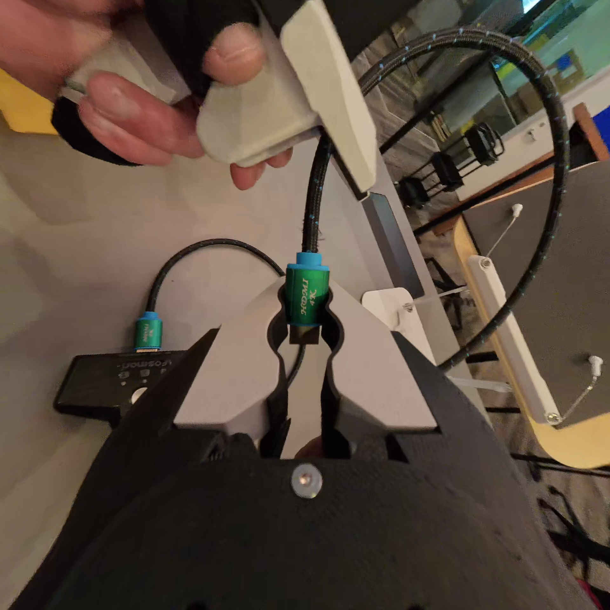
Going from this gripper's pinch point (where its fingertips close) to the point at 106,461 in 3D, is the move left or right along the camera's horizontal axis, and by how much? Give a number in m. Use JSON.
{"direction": "left", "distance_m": 0.044}

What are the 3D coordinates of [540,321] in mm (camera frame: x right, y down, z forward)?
(287, 20, 311)

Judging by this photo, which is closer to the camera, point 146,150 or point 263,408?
point 263,408

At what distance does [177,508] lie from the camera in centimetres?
4.6

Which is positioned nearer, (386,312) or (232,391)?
(232,391)

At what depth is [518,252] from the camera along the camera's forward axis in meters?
0.320

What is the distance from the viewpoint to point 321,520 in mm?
45

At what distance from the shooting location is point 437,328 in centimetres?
57.3

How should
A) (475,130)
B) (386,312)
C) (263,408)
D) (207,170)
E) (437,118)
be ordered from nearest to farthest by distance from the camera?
(263,408) < (207,170) < (386,312) < (475,130) < (437,118)

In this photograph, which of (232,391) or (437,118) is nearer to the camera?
(232,391)

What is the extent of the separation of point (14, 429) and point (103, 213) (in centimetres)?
18.0

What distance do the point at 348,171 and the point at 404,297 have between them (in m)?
0.455

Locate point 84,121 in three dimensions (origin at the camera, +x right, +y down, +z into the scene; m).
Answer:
(-0.098, -0.082, 0.114)

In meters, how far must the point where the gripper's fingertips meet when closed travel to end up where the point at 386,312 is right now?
0.344

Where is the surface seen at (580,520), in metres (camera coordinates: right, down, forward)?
(2.975, 2.324, 2.760)

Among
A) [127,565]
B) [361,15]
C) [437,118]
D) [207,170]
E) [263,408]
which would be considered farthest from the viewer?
[437,118]

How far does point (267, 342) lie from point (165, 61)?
12.3cm

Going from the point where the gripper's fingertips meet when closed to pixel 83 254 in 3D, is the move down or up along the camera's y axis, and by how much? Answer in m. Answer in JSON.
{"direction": "up", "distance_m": 0.029}

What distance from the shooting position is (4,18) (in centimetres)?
8.9

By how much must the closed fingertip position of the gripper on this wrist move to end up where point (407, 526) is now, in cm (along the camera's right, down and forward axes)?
(1.7, 5.2, -10.9)

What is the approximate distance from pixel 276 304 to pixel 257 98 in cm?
7.6

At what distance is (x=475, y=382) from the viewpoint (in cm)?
39.0

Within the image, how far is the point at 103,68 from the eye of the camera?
4.13 inches

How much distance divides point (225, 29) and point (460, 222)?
13.61 inches

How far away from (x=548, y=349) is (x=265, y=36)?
406 mm

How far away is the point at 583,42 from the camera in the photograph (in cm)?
333.0

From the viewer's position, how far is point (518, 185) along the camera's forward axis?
2.072 meters
